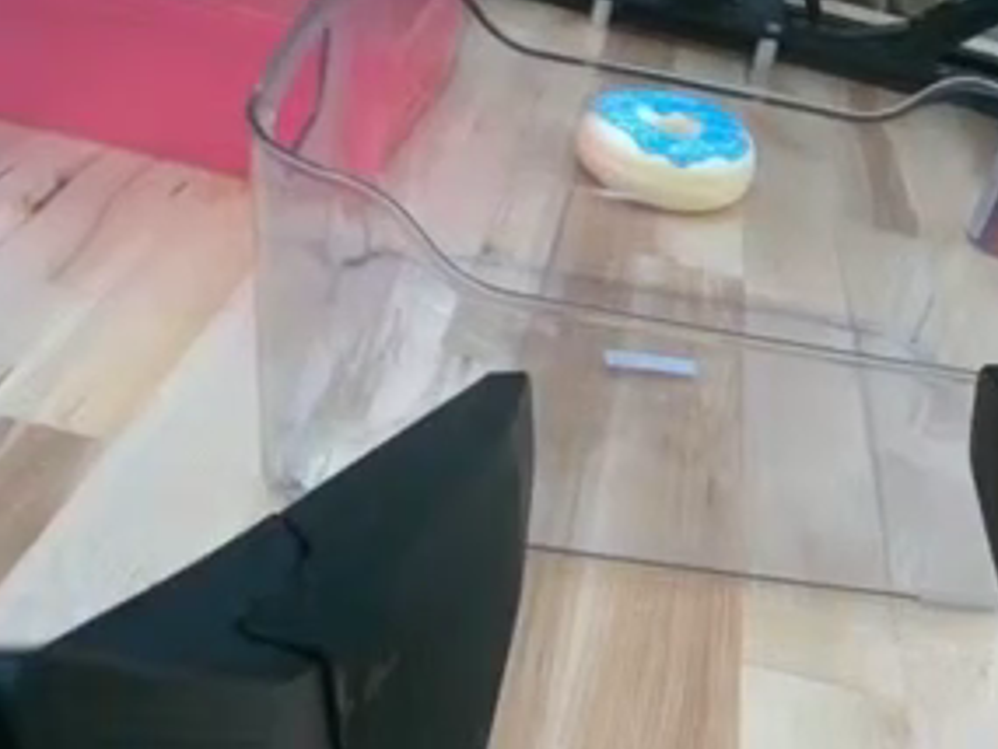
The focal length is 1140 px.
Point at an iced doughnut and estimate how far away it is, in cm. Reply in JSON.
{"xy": [663, 145], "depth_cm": 50.6}
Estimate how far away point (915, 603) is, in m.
0.327
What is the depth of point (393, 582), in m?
0.066
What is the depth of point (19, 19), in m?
0.418
